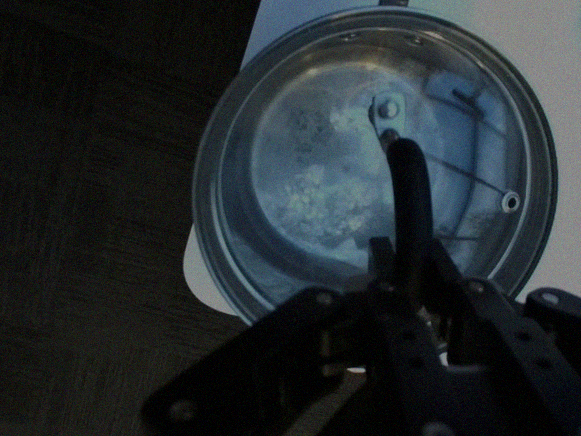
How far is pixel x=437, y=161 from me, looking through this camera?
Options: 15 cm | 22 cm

22 cm

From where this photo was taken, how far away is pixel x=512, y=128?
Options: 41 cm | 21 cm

21 cm

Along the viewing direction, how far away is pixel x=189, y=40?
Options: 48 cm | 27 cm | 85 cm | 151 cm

85 cm

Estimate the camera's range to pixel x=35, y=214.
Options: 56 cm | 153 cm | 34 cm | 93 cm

93 cm

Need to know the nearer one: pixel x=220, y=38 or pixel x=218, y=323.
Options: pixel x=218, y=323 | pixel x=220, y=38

pixel x=220, y=38

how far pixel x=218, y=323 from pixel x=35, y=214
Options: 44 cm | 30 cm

44 cm

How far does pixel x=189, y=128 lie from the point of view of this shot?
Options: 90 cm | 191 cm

90 cm

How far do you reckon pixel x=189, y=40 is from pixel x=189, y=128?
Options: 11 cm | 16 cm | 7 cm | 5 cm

16 cm

